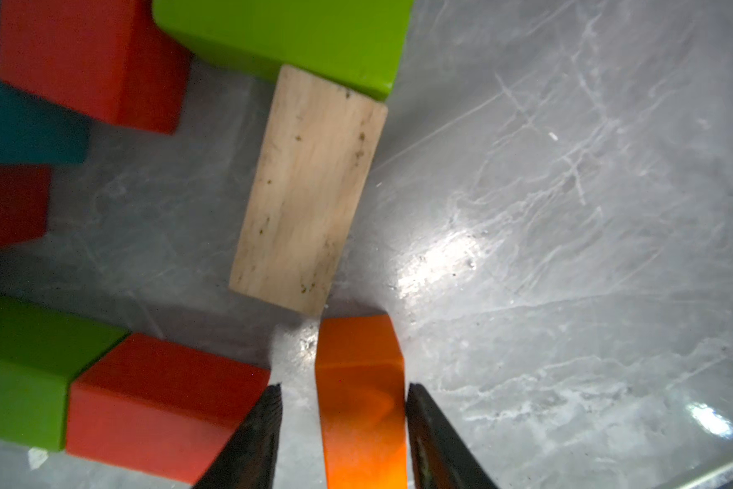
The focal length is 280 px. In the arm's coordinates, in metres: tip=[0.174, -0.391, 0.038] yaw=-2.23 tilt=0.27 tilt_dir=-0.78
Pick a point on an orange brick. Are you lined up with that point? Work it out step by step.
Orange brick: at (361, 400)
Going straight down, the gripper lands at: (354, 397)
Error right in the image ≈ 0.003 m
Error up in the image ≈ 0.003 m
Image right, in the arm's axes = (cos(yaw), sin(yaw)) = (cos(-2.23), sin(-2.23)) = (-0.612, -0.790)
Image up, in the arm's axes = (-sin(yaw), cos(yaw)) = (0.790, -0.612)
Move = error right * image right + error up * image up = 0.003 * (-0.612, -0.790) + 0.003 * (0.790, -0.612) = (0.001, -0.004) m
Goal = tip + move = (0.174, -0.391) + (0.001, -0.004) = (0.175, -0.395) m
Length of the move = sqrt(0.001^2 + (-0.004)^2) = 0.004 m
Lined up (within 0.02 m)? 0.004 < 0.02, so yes
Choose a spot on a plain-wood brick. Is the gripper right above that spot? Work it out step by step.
Plain-wood brick: at (308, 192)
Going straight down, the gripper lands at: (354, 397)
Error right in the image ≈ -0.012 m
Error up in the image ≈ 0.065 m
Image right, in the arm's axes = (cos(yaw), sin(yaw)) = (cos(-2.23), sin(-2.23)) = (-0.612, -0.790)
Image up, in the arm's axes = (-sin(yaw), cos(yaw)) = (0.790, -0.612)
Move = error right * image right + error up * image up = -0.012 * (-0.612, -0.790) + 0.065 * (0.790, -0.612) = (0.059, -0.030) m
Goal = tip + move = (0.174, -0.391) + (0.059, -0.030) = (0.233, -0.421) m
Length of the move = sqrt(0.059^2 + (-0.030)^2) = 0.066 m
Lined up (within 0.02 m)? 0.066 >= 0.02, so no
